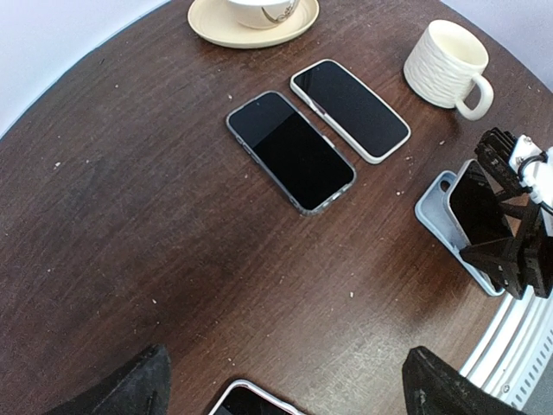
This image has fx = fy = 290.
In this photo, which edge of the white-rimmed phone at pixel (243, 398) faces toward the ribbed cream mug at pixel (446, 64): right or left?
right
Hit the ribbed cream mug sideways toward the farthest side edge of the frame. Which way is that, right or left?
left
